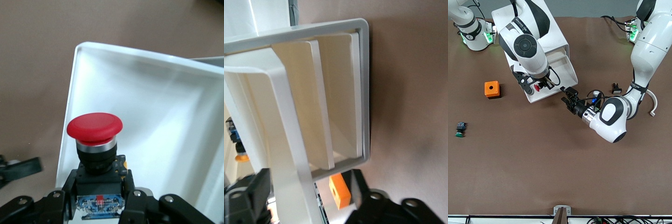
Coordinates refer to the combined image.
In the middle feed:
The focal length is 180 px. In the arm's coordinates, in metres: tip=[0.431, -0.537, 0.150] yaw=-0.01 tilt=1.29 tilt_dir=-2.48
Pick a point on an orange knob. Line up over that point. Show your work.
Orange knob: pixel (242, 158)
Going straight down, the gripper lands at: (441, 135)
Offset right in the picture ≈ -0.149 m
Offset up in the picture ≈ -0.118 m
Picture right, in the arm's axes = (cos(yaw), sin(yaw)) = (cos(-0.01), sin(-0.01)) = (1.000, -0.010)
Picture up, in the arm's axes = (-sin(yaw), cos(yaw)) = (0.010, 1.000)
Move = offset right × picture right + offset up × picture up = -0.149 × (1.000, -0.010) + (-0.118) × (0.010, 1.000) = (-0.150, -0.117) m
New position = tip + move = (0.431, -0.537) + (-0.150, -0.117) = (0.281, -0.654) m
Distance to move = √((-0.150)² + (-0.117)²) = 0.190 m
Lined up already (within 0.02 m)? 0.190 ≥ 0.02, so no
